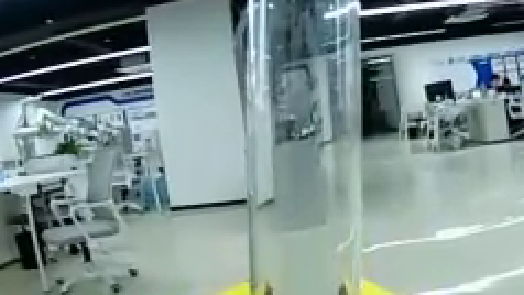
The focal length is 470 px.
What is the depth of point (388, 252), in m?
2.829
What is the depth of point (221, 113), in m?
4.867
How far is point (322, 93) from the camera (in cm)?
8.8
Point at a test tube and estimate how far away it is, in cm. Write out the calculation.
Location: (300, 20)
Opposite edges: (247, 188), (359, 188)
Apparent span = 359 - 247 = 112 px
True span ≈ 2.2 cm
Distance from the camera = focal length * true span / apparent span = 470 * 2.2 / 112 = 9.2 cm
